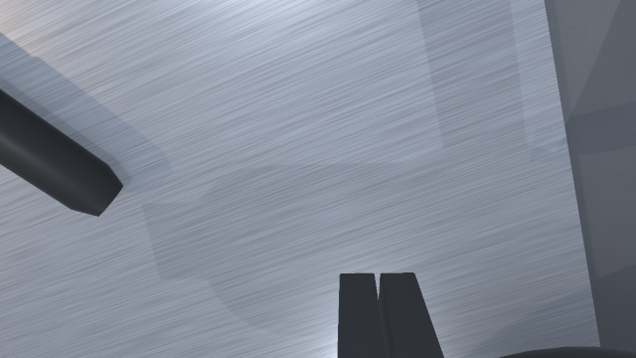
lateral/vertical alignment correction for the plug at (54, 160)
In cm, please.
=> Left 7 centimeters, then up 1 centimeter
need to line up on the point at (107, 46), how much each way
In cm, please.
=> Left 6 centimeters, then up 4 centimeters
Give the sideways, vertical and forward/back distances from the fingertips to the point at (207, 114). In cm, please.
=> Left 4 centimeters, then up 2 centimeters, then forward 4 centimeters
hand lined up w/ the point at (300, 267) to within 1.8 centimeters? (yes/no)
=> No
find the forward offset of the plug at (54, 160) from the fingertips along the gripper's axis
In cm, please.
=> Roughly 3 centimeters
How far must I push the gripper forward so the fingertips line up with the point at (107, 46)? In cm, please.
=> Roughly 4 centimeters
